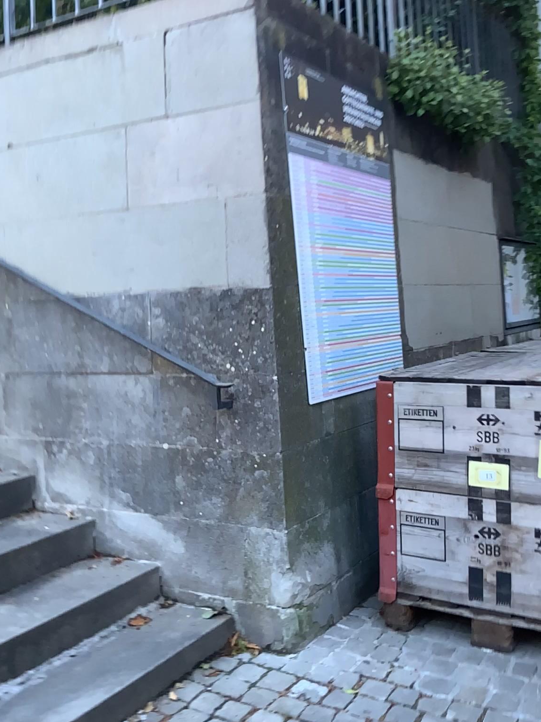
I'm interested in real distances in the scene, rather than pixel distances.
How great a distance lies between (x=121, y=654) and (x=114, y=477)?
0.75 meters

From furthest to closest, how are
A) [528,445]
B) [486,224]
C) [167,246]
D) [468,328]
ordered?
[486,224], [468,328], [167,246], [528,445]

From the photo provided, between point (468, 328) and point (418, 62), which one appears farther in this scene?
point (468, 328)

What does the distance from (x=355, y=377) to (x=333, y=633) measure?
0.98 meters

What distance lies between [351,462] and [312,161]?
117cm

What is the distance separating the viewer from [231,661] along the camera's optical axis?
2.57 metres

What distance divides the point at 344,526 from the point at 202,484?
0.58 metres

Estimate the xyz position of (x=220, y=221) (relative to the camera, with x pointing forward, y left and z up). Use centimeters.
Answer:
(271, 18, 50)

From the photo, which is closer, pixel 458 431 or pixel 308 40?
pixel 458 431

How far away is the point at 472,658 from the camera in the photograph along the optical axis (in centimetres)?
255

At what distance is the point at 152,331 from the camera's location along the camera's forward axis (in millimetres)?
2874

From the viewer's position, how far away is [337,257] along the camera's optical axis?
119 inches

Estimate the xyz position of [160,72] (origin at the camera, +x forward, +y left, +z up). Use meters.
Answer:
(2.82, 0.41, 1.06)

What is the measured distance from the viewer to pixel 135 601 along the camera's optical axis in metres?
2.74

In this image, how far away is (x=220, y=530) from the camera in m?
2.76

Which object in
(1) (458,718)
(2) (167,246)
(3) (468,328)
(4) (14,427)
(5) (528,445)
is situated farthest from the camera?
(3) (468,328)

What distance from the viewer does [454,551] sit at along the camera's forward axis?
2.66m

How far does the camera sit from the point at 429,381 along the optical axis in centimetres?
271

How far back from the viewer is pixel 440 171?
409 centimetres

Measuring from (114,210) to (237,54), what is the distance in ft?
2.46

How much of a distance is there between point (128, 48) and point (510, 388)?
1.89 metres

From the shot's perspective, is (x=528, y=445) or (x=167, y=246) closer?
(x=528, y=445)

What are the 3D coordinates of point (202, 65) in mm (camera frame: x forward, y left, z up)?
(2726, 242, 1054)
